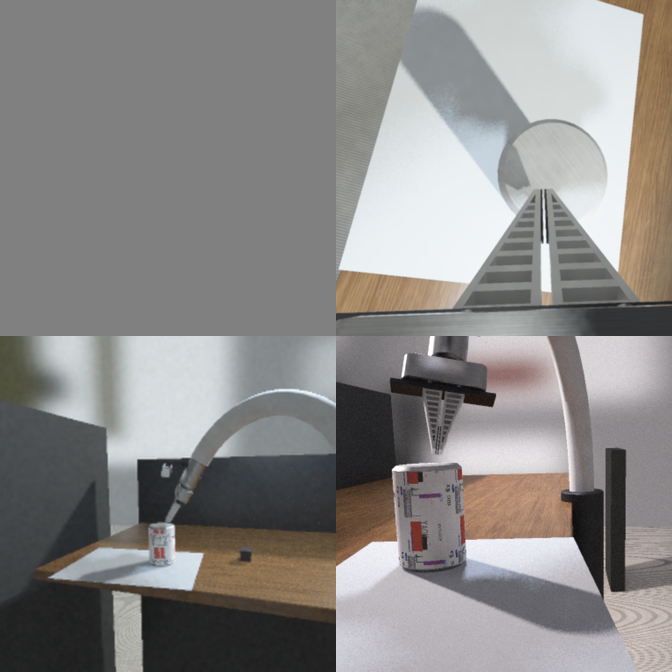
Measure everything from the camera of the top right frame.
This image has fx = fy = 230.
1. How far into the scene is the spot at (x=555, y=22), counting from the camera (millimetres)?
278 mm.
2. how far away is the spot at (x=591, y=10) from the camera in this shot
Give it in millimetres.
280 mm.
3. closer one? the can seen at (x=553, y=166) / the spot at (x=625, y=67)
The can seen at (x=553, y=166).
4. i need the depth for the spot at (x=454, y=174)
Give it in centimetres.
25 cm.
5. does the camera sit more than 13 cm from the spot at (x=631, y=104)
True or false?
True.
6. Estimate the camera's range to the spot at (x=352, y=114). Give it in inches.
48 in.
